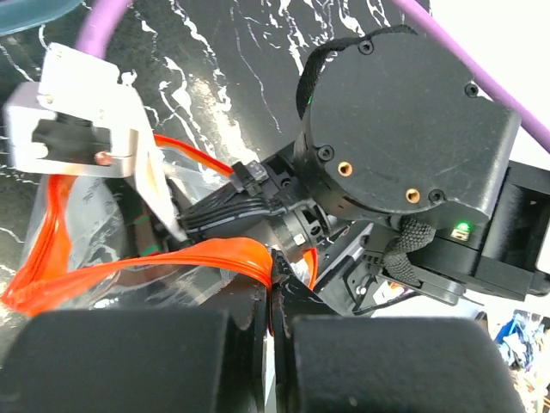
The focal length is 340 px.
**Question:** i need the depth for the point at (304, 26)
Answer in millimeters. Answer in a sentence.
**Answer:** The point at (304, 26) appears at a camera distance of 377 mm.

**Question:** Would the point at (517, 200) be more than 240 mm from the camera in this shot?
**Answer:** No.

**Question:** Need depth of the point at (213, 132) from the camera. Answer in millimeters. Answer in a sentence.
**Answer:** The distance between the lens and the point at (213, 132) is 334 mm.

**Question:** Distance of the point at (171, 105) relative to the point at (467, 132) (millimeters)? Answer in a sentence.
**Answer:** Measured point to point, the point at (467, 132) and the point at (171, 105) are 264 mm apart.

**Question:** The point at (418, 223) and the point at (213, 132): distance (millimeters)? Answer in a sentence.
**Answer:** From the point at (418, 223) to the point at (213, 132) it is 237 mm.

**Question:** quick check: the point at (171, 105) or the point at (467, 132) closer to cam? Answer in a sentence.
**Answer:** Between the point at (171, 105) and the point at (467, 132), the one closer to the camera is the point at (467, 132).

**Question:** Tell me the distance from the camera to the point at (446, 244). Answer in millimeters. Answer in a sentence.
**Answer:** From the look of it, the point at (446, 244) is 167 mm from the camera.

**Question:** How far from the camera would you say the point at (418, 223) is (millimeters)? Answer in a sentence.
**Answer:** The z-distance from the camera to the point at (418, 223) is 154 mm.

